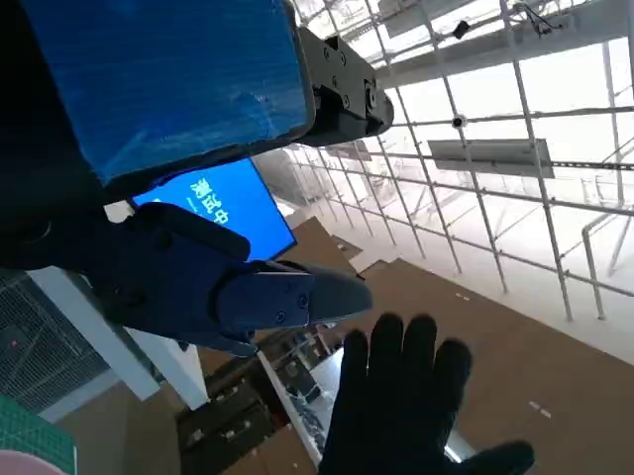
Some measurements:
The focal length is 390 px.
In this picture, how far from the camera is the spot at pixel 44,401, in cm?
111.4 centimetres.
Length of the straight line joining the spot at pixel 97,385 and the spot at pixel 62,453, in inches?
30.6 inches.
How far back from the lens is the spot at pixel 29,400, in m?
1.108 metres.
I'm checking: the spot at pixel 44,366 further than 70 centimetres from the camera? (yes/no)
Yes.
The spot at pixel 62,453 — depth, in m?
0.476 metres.
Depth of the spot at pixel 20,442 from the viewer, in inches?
16.6 inches.
